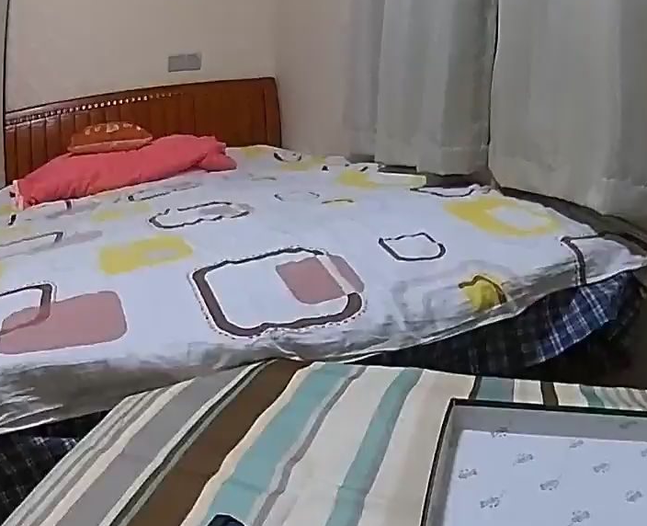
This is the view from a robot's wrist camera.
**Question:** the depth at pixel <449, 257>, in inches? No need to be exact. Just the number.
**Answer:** 40

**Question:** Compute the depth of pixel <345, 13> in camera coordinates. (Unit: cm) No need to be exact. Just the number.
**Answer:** 227

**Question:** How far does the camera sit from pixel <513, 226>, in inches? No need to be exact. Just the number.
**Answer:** 45

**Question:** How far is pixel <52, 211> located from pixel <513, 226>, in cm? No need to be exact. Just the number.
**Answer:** 149

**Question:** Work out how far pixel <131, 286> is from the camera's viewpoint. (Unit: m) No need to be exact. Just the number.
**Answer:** 0.88

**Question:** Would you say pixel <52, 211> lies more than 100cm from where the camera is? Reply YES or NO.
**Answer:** YES

